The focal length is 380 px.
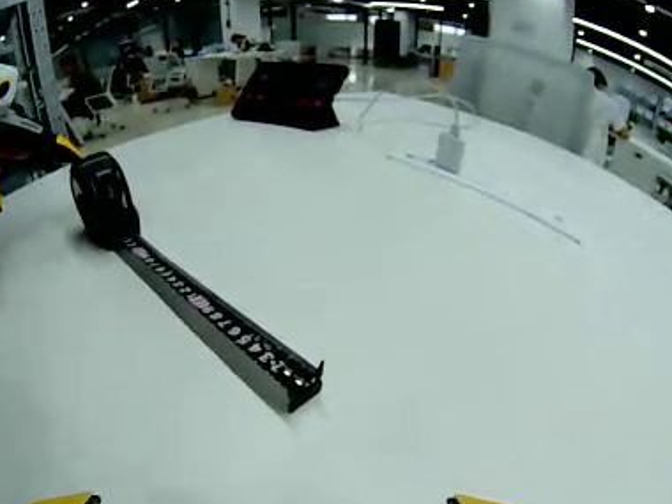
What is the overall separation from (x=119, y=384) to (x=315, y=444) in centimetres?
12.1

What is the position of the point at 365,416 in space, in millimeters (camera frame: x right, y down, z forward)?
(17, 86, 184)

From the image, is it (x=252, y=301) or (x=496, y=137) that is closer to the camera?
(x=252, y=301)

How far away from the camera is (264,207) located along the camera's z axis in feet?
1.208

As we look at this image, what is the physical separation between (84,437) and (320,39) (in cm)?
603.7

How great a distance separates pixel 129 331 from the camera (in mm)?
220

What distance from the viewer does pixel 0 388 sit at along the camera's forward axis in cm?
16.4

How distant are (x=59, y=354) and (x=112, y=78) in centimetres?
527.5

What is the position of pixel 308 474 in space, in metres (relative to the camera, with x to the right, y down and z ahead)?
(-0.010, 0.104, 0.154)

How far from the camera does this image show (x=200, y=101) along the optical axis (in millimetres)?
3896

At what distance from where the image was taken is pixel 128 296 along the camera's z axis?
0.249 metres

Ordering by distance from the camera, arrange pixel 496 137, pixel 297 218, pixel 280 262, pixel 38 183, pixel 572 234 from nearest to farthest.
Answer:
pixel 280 262 < pixel 297 218 < pixel 572 234 < pixel 38 183 < pixel 496 137

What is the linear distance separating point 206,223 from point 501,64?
3.605 feet

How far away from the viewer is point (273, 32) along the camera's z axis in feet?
16.420

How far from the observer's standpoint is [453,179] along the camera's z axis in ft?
1.554

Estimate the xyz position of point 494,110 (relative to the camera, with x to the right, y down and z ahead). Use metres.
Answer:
(0.507, -0.458, 1.055)

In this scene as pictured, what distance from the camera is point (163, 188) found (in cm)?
40.9

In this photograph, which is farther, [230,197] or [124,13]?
[124,13]

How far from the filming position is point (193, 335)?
8.76 inches

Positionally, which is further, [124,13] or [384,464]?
[124,13]

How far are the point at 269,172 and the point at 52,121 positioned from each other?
90.5 centimetres

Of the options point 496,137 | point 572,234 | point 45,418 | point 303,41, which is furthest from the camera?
point 303,41

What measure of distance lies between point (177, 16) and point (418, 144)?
545.9cm
